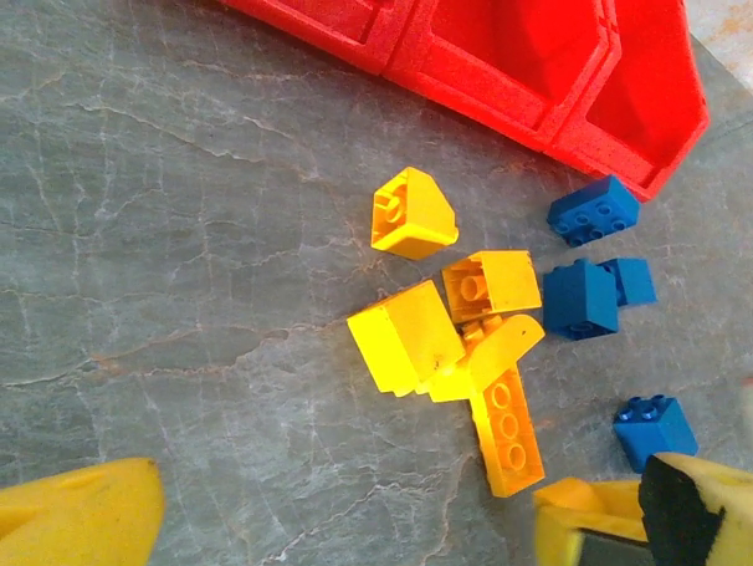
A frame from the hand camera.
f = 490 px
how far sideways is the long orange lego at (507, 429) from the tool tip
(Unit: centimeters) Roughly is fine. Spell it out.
Six centimetres right
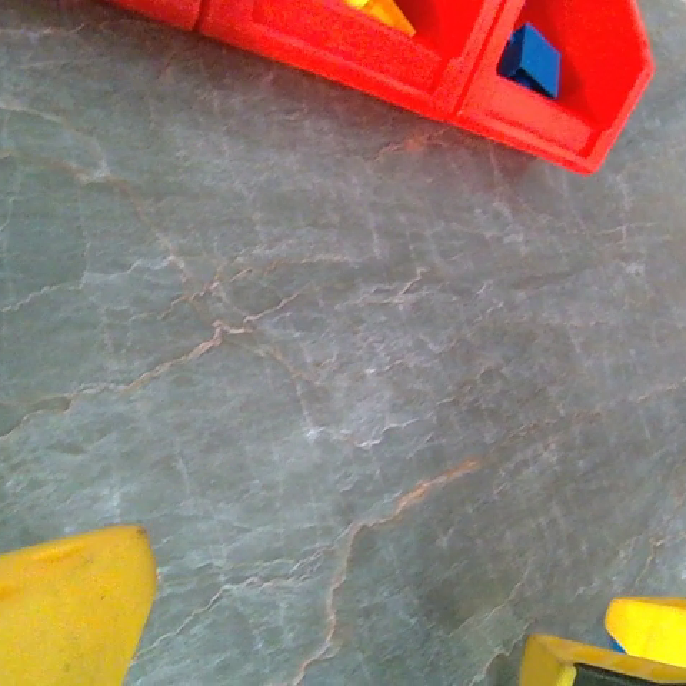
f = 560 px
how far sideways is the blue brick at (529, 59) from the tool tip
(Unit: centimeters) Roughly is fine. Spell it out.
Six centimetres right
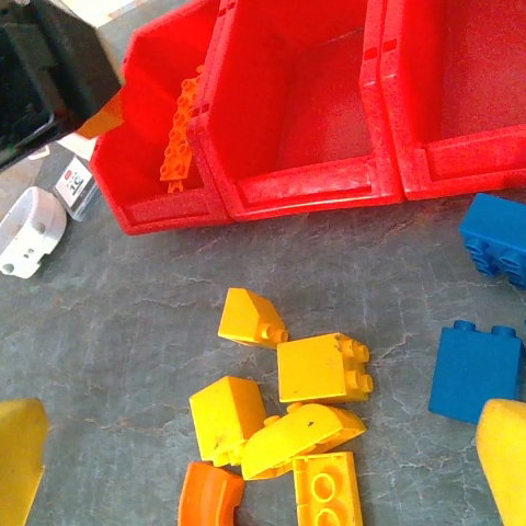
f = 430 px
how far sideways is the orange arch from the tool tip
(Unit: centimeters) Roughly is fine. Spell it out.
Three centimetres left
